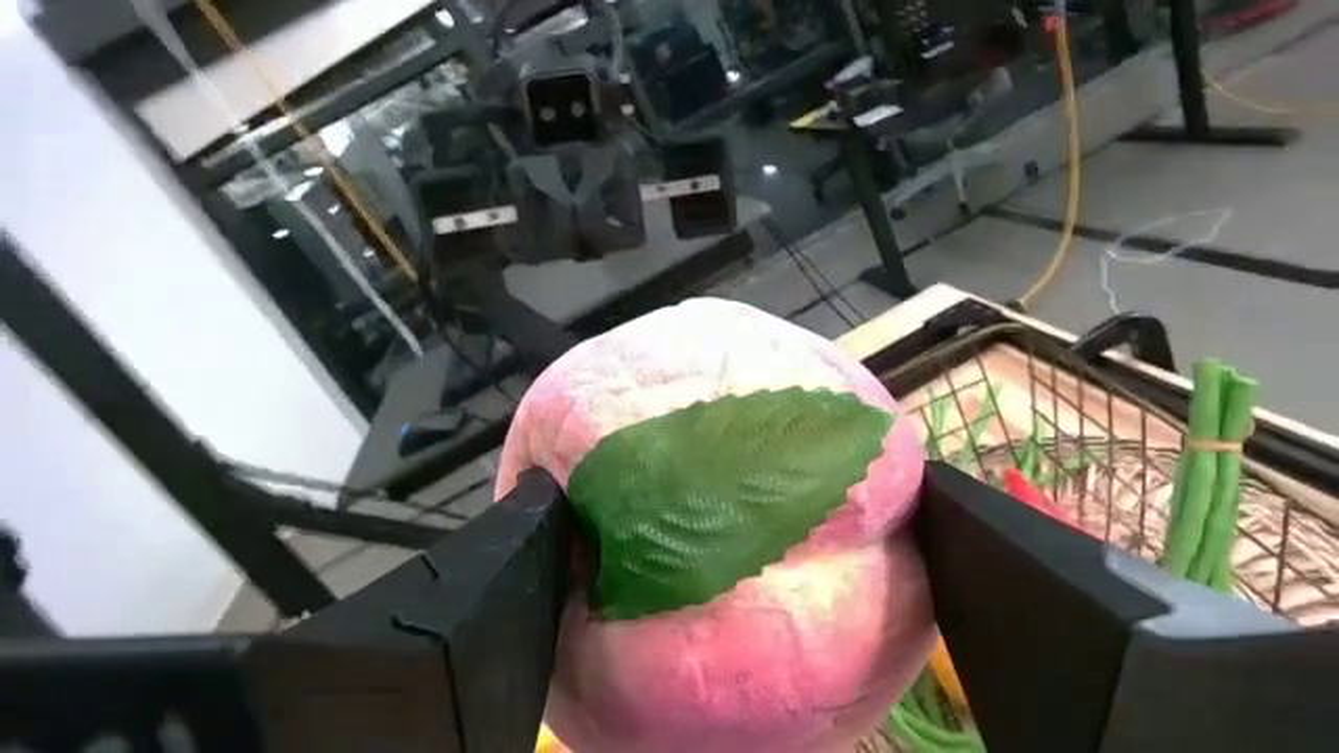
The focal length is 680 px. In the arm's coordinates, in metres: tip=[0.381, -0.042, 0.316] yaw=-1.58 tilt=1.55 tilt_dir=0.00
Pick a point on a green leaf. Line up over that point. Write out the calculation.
Green leaf: pixel (722, 513)
Spot straight below the gripper: (748, 490)
Offset right in the image ≈ -0.002 m
Offset up in the image ≈ -0.017 m
Image right, in the arm's axes = (cos(yaw), sin(yaw)) = (cos(-1.58), sin(-1.58)) = (-0.009, -1.000)
Image up, in the arm's axes = (-sin(yaw), cos(yaw)) = (1.000, -0.009)
Move = offset right × image right + offset up × image up = -0.002 × (-0.009, -1.000) + (-0.017) × (1.000, -0.009) = (-0.017, 0.002) m
Goal = tip + move = (0.381, -0.042) + (-0.017, 0.002) = (0.364, -0.040) m
Length of the move = √((-0.017)² + 0.002²) = 0.017 m
Lined up before the move (within 0.02 m)? 0.017 < 0.02, so yes
